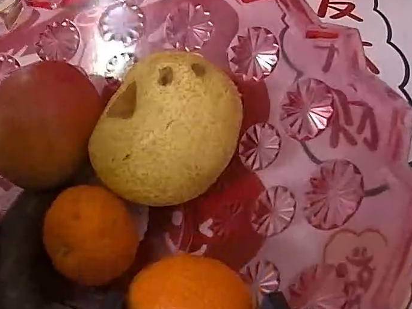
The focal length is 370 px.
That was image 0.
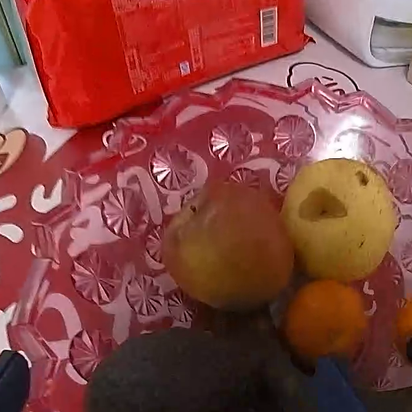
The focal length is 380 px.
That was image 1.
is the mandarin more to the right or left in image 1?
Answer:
Right
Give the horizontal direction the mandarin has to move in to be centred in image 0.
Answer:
Right
